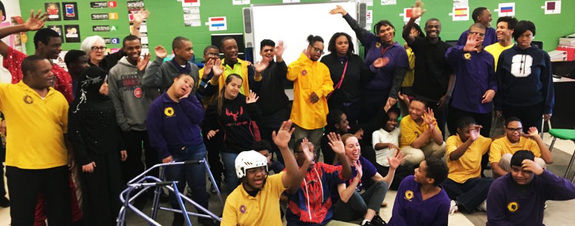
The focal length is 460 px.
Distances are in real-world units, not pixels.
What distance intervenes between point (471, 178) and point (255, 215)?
92.6 inches

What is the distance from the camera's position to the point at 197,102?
12.3ft

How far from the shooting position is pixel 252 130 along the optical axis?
4.24 metres

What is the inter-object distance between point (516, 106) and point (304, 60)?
2.18 meters

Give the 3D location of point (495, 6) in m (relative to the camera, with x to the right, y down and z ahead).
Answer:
(3.59, -1.84, 7.95)

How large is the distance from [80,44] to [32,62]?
502cm

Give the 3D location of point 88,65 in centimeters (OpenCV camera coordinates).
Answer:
(-172, -41, 399)

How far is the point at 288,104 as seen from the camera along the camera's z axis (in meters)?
4.83

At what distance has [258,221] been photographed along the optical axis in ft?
9.26

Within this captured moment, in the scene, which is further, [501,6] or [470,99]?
[501,6]

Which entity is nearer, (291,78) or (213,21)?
(291,78)

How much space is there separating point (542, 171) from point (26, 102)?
3.51 m

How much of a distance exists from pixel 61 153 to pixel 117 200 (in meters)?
0.57

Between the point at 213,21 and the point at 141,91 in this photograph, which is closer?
the point at 141,91

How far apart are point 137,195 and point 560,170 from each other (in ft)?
14.5

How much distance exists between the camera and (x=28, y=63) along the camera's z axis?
309 cm

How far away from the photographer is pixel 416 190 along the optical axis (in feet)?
10.5

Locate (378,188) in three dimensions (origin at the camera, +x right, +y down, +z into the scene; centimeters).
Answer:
(76, 63, 385)

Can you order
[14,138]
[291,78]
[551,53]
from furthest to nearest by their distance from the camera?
1. [551,53]
2. [291,78]
3. [14,138]

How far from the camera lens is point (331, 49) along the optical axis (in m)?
4.76

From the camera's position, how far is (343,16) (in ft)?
16.0

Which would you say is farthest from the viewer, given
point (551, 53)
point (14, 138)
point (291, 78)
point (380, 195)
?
point (551, 53)

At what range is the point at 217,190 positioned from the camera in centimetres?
348
